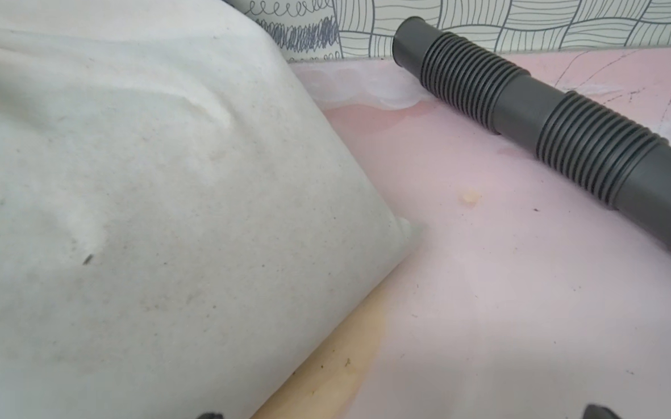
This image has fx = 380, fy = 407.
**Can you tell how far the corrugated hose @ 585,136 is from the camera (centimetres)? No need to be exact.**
21 centimetres.

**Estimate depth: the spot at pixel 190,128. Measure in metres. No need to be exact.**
0.14 metres.

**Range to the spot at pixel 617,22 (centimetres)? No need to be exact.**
35 centimetres.

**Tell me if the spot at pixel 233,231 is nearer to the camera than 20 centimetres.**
Yes.

